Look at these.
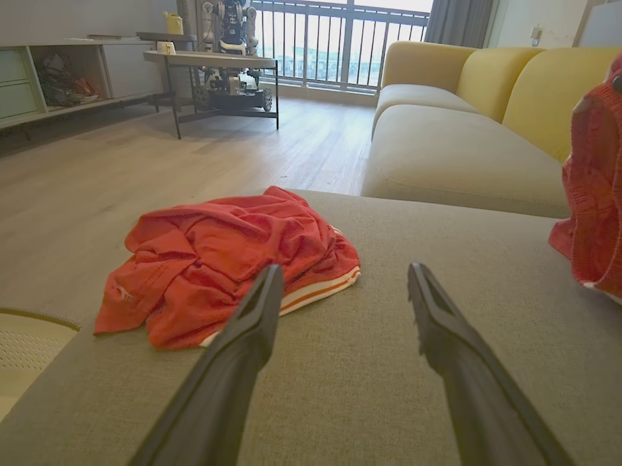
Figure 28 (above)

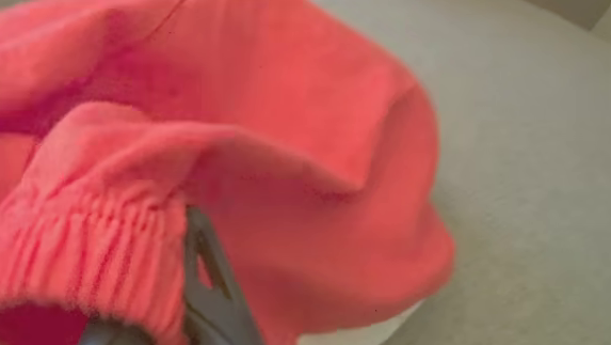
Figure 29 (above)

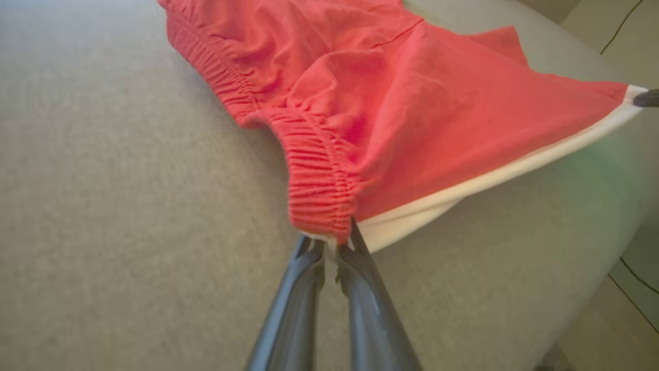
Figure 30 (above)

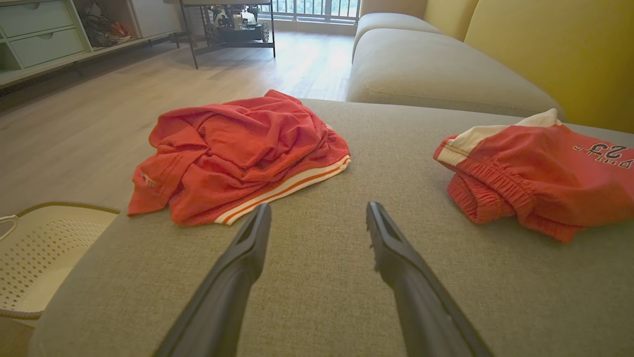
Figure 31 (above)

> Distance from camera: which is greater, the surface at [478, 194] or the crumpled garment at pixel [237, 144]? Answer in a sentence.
It's the crumpled garment at pixel [237, 144].
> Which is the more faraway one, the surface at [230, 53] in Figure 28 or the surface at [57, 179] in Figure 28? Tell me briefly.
Probably the surface at [230, 53] in Figure 28.
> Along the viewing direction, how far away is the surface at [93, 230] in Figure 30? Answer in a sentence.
The camera is 0.11 m from the surface at [93, 230] in Figure 30.
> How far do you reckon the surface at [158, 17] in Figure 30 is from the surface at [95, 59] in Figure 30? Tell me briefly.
Somewhere around 0.07 m.
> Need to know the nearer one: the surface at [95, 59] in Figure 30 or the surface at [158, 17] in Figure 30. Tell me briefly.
the surface at [95, 59] in Figure 30
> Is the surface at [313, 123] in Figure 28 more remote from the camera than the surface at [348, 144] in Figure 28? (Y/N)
Y.
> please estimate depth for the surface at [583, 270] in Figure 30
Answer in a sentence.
The depth is 0.17 m.
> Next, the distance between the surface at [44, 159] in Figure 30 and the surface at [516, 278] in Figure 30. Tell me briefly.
Looks like 0.28 m.
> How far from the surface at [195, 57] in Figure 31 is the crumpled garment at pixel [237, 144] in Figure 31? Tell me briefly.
Looks like 1.88 m.
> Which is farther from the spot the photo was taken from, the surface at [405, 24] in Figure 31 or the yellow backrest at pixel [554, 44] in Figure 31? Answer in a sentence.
The surface at [405, 24] in Figure 31, it's more distant.
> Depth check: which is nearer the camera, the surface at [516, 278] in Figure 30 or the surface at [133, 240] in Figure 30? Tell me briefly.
Should be the surface at [133, 240] in Figure 30.
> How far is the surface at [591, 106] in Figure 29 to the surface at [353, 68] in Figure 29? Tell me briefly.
0.27 m or so.
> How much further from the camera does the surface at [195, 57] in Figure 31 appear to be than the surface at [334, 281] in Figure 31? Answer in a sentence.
Depth difference is 1.57 m.
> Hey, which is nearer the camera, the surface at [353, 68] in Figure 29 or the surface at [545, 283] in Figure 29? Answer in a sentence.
The surface at [353, 68] in Figure 29 is nearer.
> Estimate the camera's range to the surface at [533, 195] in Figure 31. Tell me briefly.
Maybe 0.18 m.
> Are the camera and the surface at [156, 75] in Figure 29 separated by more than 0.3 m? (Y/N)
N.
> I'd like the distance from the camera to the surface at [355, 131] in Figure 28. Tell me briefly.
About 2.24 m.
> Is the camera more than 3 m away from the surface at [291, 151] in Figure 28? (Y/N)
N.
